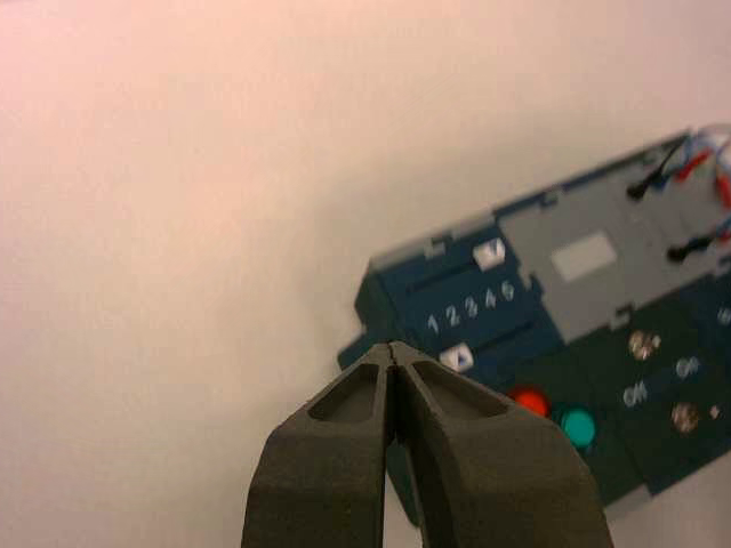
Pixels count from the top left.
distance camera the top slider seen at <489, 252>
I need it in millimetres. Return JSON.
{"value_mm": 350}
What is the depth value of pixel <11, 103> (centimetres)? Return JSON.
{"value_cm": 44.8}
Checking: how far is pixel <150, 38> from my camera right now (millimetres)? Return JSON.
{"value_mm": 487}
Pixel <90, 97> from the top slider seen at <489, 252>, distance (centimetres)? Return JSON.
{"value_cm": 39.2}
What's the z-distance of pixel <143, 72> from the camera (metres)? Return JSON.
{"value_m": 0.473}
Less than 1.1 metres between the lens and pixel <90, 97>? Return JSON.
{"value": true}
